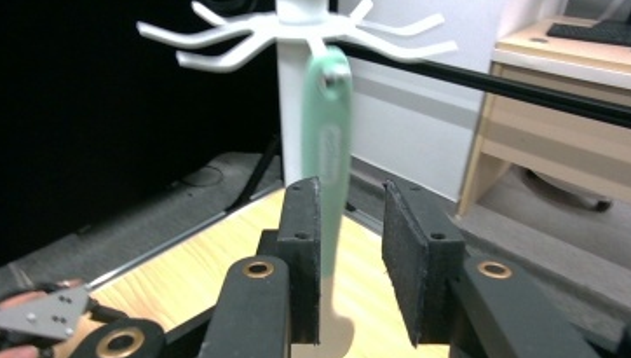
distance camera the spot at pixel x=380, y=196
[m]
Approximately 1.80 metres.
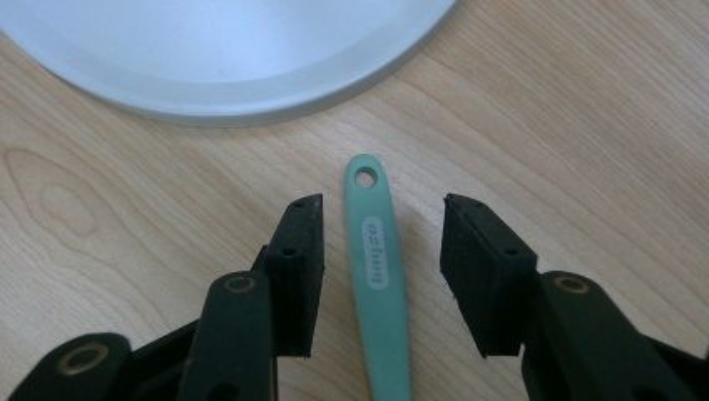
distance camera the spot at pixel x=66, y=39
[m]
Approximately 0.13 metres.
